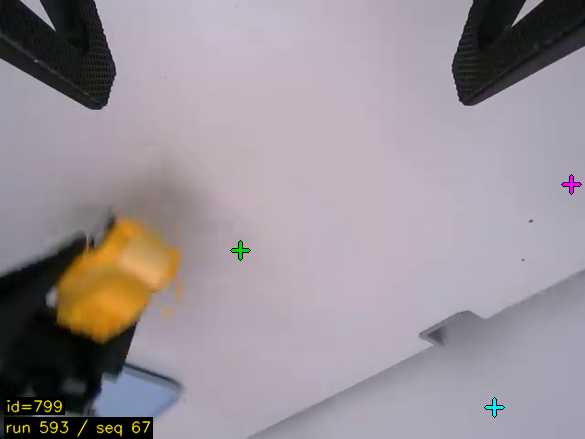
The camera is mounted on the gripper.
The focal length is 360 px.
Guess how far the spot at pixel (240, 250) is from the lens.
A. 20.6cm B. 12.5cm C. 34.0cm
C
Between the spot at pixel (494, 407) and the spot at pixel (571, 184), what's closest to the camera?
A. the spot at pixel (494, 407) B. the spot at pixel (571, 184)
B
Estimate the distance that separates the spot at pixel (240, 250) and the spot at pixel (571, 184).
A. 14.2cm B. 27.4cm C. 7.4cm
B
